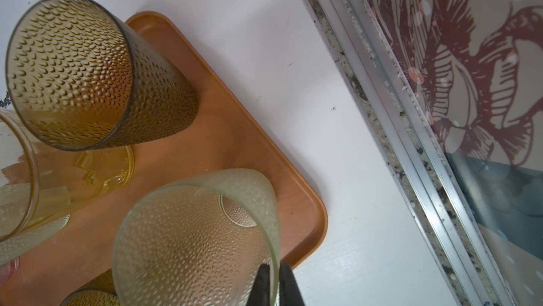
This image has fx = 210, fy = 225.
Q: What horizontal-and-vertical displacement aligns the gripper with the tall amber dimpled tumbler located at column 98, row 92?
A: 5.1 in to the left and 2.3 in up
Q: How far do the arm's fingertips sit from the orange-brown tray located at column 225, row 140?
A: 5.3 in
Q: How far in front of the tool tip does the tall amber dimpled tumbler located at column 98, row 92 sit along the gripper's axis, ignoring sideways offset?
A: 3.8 in
